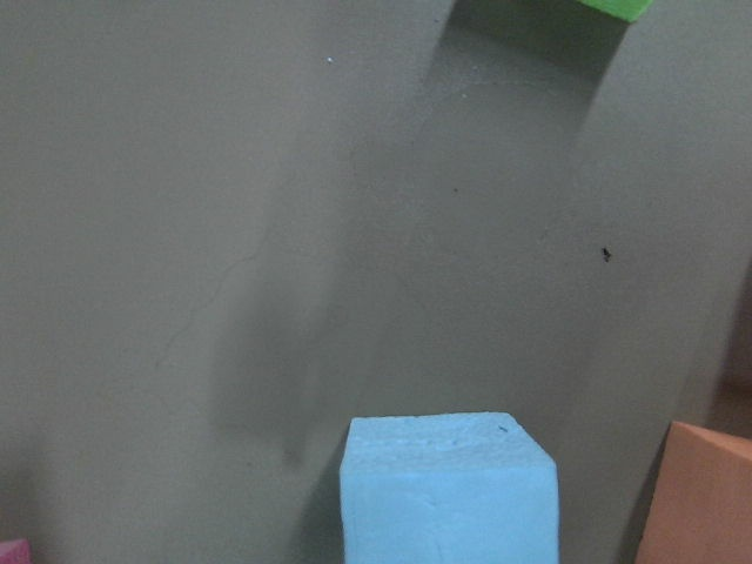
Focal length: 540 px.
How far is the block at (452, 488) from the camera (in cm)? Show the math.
Real span ≈ 5.5 cm
Opposite edges: (341, 488), (557, 488)
Span in the image = 557 − 341 = 216 px
Depth = focal length × real span / span in the image = 540 × 5.5 / 216 = 13.8 cm
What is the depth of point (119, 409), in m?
0.200
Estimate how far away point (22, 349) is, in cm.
20.0
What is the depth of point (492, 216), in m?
0.201
